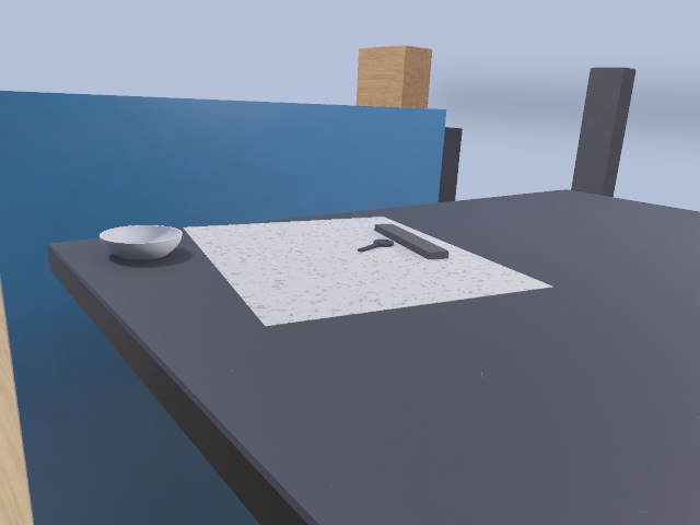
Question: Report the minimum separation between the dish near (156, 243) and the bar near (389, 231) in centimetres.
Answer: 23

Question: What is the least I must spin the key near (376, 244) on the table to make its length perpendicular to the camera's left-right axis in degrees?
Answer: 46

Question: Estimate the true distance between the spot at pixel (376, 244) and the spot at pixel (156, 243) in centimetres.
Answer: 22

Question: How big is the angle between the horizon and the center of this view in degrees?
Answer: 16

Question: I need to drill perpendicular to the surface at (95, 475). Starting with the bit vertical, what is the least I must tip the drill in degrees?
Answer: 90

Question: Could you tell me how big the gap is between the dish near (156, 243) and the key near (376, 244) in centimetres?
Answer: 17

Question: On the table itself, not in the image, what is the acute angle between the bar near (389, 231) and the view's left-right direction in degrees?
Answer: 68

